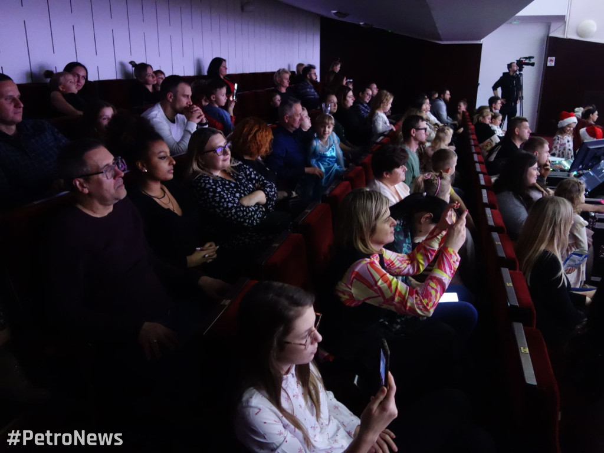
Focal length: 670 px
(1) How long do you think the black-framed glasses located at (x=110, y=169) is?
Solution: 0.19 metres
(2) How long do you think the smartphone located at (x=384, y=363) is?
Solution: 0.13 metres
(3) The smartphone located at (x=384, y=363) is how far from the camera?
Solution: 1.84 metres
